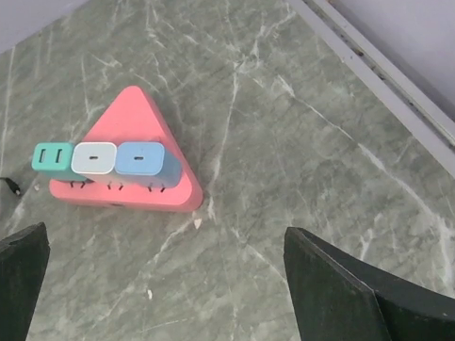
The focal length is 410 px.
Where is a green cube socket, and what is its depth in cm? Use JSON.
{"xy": [50, 163], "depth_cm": 35.2}
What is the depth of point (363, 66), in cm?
38.5
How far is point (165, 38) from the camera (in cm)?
49.0
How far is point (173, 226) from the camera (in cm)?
37.6
